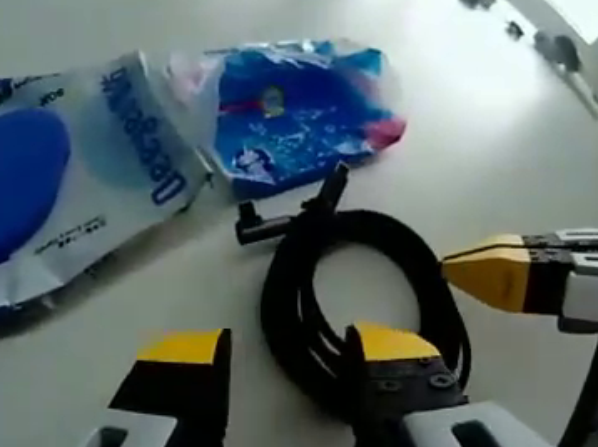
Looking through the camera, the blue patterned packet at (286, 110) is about 0.20 metres away.
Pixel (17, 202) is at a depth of 0.11 metres.
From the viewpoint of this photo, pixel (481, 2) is 0.71 metres away.
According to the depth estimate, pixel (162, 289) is 0.13 metres from the camera.
